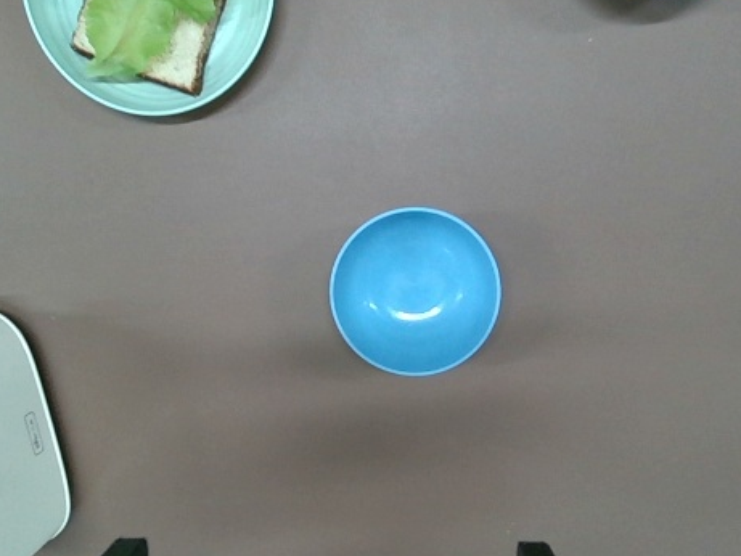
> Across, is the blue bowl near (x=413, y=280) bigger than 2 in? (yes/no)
Yes
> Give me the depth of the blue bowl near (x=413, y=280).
Roughly 0.527 m
